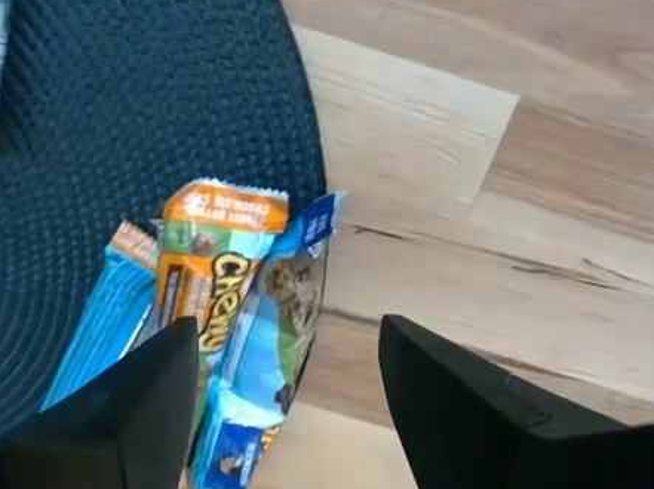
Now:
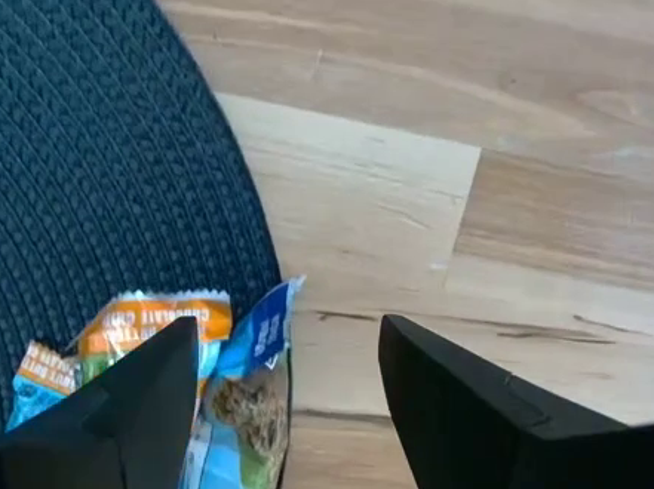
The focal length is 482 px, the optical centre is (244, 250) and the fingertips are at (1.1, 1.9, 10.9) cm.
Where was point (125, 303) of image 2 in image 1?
[202, 186]
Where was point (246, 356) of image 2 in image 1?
[297, 243]
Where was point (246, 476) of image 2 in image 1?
[282, 347]
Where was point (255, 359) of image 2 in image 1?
[304, 245]
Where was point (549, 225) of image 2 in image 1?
[572, 174]
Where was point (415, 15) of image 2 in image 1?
out of view
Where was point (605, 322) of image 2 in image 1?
[612, 268]
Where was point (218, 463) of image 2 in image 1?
[260, 333]
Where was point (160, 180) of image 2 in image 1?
[237, 95]
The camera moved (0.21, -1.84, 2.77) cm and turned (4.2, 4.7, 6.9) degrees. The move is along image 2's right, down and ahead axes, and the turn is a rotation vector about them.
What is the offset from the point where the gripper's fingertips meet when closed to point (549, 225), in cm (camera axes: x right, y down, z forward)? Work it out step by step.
In image 1: (572, 174)
Lens distortion: small
With the camera's turn undone = (572, 174) rotated by (-4.2, -4.7, -6.9) degrees = (505, 178)
Disparity in y = 178 - 225 = -47 px
Pixels from centre = 178 - 250 = -72 px
Depth = (focal length * move down - pixels from centre * move ahead) / disparity = (482 * (-1.84) - (-72) * 2.77) / (-47) = (-886.88 - (-199.44)) / (-47) = -687.44 / (-47) = 14.6 cm
Right of the camera = (x - centre x) * depth / focal length = (549 - 244) * 14.6 / 482 = 9.2 cm
Down from the camera = (y - centre y) * depth / focal length = (225 - 250) * 14.6 / 482 = -0.8 cm
Offset = (right, down, depth) - fingertips = (9.2, -0.8, 14.6) - (1.1, 1.9, 10.9) = (8.1, -2.7, 3.7) cm
If I closed now, would that point be between the fingertips? no
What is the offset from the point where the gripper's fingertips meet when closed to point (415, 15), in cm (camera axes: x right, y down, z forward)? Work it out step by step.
In image 1: out of view, so can't triangulate
Estimated depth: about 13.0 cm
Right of the camera = (x - centre x) * depth / focal length = (415 - 244) * 13.0 / 482 = 4.6 cm
Down from the camera = (y - centre y) * depth / focal length = (15 - 250) * 13.0 / 482 = -6.3 cm
Offset = (right, down, depth) - fingertips = (4.6, -6.3, 13.0) - (1.1, 1.9, 10.9) = (3.5, -8.2, 2.1) cm
If I closed now, would that point be between the fingertips? no
